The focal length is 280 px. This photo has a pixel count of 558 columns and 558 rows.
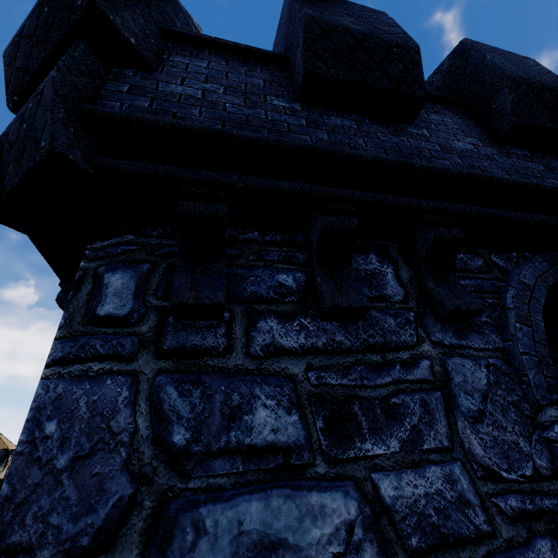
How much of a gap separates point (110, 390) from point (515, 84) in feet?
16.5

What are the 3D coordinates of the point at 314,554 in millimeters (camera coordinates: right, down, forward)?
(165, 1290, 1305)

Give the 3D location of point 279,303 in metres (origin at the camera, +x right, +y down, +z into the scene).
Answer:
(0.00, 0.18, 2.01)

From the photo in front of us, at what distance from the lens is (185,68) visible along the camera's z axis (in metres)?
2.62

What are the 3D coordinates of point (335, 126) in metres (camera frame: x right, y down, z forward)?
(0.54, -1.45, 2.66)

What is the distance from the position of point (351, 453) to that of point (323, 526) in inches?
14.3

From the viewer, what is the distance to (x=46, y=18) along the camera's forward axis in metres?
2.34

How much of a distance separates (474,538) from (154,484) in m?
1.69

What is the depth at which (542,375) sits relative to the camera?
2123mm

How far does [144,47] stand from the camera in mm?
2408

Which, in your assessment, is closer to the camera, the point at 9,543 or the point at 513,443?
the point at 9,543

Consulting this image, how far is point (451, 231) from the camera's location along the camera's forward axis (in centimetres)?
237

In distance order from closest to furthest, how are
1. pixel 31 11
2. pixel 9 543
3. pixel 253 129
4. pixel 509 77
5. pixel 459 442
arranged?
pixel 9 543 → pixel 459 442 → pixel 253 129 → pixel 31 11 → pixel 509 77

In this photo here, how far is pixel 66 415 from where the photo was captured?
1403 mm

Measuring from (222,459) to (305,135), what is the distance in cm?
246

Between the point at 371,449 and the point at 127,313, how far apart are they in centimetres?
167

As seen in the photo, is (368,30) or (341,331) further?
(368,30)

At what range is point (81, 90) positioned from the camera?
76.6 inches

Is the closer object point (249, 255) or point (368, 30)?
point (249, 255)

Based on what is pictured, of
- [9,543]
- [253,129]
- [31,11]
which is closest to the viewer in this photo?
[9,543]

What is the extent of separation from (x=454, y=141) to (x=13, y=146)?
403cm

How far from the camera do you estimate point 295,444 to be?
5.05 feet

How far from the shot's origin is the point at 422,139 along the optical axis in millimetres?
2953
